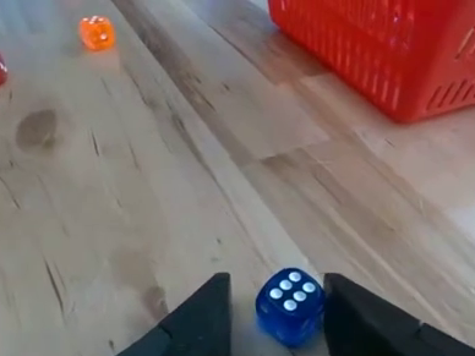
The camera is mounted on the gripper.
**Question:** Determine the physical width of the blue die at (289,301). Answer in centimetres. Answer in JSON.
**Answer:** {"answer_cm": 1.6}

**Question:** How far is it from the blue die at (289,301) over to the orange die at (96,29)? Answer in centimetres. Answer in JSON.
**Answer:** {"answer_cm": 15.7}

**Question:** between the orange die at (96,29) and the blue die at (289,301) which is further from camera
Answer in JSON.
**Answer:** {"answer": "orange die"}

